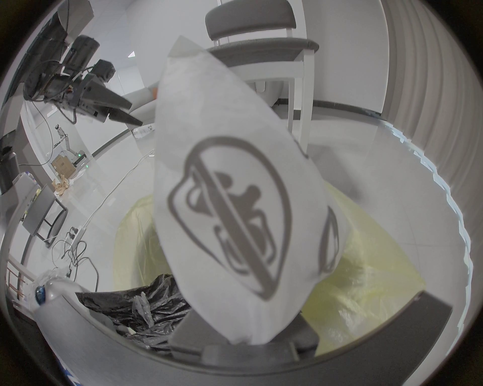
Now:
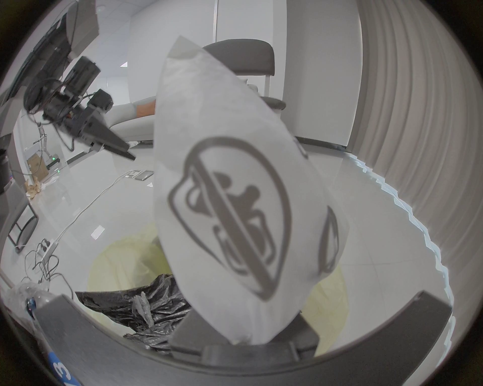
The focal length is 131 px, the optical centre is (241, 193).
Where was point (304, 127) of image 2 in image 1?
[333, 90]
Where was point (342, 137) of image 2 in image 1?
[376, 103]
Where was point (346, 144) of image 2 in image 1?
[381, 111]
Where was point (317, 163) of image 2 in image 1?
[351, 129]
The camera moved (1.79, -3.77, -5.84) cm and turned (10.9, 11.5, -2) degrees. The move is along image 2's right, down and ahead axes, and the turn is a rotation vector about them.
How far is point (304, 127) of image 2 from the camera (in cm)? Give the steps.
Same point in image 1: (333, 90)
Lens distortion: too large to triangulate
Estimated depth: about 159.9 cm
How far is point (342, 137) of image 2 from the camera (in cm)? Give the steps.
Same point in image 1: (376, 103)
Lens distortion: too large to triangulate
Estimated depth: about 152.3 cm
